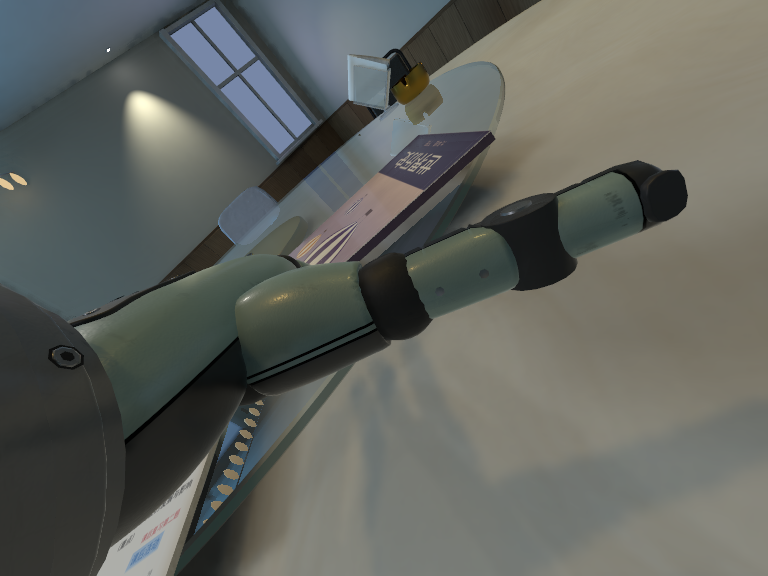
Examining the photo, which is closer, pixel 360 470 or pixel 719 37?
pixel 360 470

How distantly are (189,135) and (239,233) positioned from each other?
227.4 centimetres

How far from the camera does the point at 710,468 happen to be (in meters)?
0.100

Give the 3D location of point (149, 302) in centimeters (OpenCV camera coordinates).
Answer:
(-5.1, 0.3, 7.1)

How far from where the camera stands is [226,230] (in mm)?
2174

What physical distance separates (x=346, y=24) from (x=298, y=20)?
66.9 centimetres

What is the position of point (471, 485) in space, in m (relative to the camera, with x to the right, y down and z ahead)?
(0.038, 0.086, 0.142)

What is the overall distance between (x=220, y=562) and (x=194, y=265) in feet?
13.216

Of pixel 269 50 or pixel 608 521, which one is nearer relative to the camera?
pixel 608 521

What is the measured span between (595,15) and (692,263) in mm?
508

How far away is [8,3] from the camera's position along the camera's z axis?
79.71 inches

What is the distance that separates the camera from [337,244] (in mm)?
345

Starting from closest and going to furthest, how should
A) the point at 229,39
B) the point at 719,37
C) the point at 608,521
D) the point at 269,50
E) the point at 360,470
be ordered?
the point at 608,521 < the point at 360,470 < the point at 719,37 < the point at 229,39 < the point at 269,50

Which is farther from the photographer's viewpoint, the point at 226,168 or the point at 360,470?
the point at 226,168

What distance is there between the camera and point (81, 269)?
3.145 m

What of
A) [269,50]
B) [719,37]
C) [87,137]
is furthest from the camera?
[269,50]

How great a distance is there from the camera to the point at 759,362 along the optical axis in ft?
0.355

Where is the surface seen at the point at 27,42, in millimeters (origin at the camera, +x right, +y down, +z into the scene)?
(-2573, -1772, 2342)

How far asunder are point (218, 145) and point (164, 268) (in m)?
1.535

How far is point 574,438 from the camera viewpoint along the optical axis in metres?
0.128

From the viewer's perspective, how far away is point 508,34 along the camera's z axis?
77.3cm

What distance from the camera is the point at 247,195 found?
7.106 ft
